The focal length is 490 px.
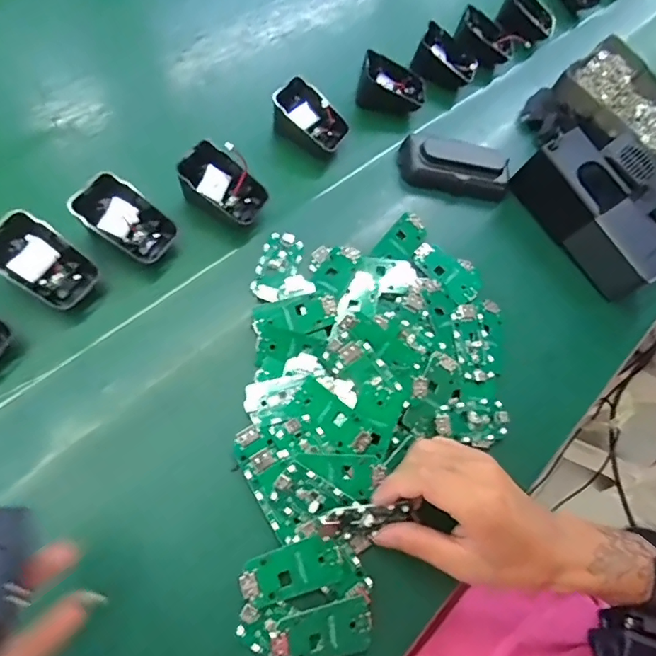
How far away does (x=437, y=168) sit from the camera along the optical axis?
1.478ft

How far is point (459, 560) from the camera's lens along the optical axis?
303 mm

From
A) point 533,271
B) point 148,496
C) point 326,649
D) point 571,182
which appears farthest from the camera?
point 533,271

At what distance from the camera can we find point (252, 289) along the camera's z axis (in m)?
0.384

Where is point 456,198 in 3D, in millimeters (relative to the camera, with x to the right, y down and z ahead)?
(124, -125, 465)

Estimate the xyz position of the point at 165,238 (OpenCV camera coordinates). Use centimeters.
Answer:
(-12.6, -7.0, 38.6)

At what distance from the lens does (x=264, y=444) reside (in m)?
0.338

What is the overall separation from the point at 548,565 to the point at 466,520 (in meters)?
0.062

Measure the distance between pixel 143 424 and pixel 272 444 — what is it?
0.294ft

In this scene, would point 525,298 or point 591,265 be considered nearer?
point 591,265

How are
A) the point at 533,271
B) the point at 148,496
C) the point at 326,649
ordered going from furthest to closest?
1. the point at 533,271
2. the point at 148,496
3. the point at 326,649

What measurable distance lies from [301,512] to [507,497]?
133 mm

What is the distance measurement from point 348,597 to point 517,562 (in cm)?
11.0

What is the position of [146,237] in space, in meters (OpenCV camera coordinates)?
(-0.141, -0.070, 0.384)

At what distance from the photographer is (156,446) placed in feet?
1.121

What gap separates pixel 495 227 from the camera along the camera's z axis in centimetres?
49.4

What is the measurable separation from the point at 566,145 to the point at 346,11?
0.992ft

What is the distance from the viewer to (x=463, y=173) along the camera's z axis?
455 mm

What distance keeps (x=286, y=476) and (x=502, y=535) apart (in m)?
0.138

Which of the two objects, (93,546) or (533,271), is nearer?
(93,546)

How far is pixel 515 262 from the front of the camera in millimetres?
500

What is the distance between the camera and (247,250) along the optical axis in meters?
0.396

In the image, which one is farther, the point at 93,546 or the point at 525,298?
the point at 525,298
